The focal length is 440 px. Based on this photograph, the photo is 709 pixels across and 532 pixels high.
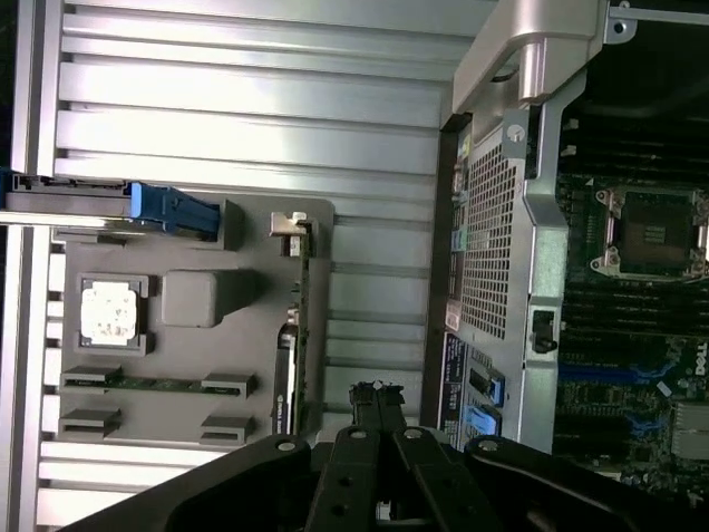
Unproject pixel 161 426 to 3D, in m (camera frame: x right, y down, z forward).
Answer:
(-0.161, 0.134, 0.361)

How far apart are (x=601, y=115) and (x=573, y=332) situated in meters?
0.176

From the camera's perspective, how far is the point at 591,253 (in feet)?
1.163

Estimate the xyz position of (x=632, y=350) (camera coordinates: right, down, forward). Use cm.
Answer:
(22.8, 6.9, 35.7)

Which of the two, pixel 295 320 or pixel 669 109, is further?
pixel 669 109

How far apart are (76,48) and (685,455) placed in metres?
0.607

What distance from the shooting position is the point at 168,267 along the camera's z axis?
0.361 meters

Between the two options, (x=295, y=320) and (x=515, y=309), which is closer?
(x=515, y=309)

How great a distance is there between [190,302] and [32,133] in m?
0.268

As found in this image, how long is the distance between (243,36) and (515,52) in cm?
24.2

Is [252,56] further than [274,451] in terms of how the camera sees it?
Yes

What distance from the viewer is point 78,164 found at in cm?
36.6

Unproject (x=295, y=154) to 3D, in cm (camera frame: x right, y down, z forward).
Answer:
(-4.9, -9.3, 36.9)

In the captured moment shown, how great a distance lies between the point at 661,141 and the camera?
1.160 feet

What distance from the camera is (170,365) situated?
0.361 meters

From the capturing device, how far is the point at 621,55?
244 millimetres

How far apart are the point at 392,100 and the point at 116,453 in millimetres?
380

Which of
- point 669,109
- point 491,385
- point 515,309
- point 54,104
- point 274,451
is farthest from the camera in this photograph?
point 54,104

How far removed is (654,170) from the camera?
0.355 meters

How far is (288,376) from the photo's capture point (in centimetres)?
28.9

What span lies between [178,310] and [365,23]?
0.938 feet

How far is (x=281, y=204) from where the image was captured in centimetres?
36.3

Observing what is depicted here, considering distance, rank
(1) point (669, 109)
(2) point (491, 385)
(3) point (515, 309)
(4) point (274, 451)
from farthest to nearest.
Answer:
(1) point (669, 109) > (2) point (491, 385) > (3) point (515, 309) > (4) point (274, 451)
